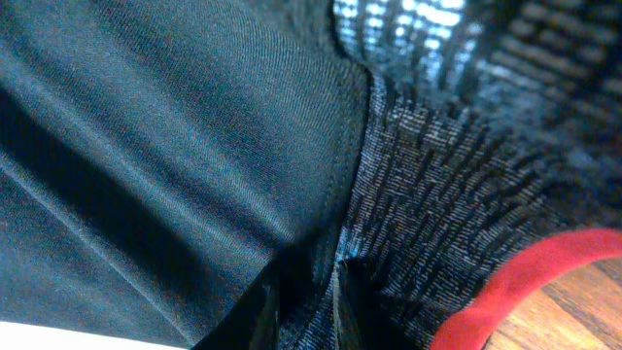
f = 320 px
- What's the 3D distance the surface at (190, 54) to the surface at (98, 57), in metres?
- 0.040 metres or so.
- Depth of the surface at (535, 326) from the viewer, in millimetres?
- That's 98 millimetres.
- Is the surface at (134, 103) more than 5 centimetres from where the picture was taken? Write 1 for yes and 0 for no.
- 1
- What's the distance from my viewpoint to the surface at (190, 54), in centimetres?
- I'd estimate 10.7 centimetres.
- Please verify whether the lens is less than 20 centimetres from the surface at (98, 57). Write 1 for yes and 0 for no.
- 1
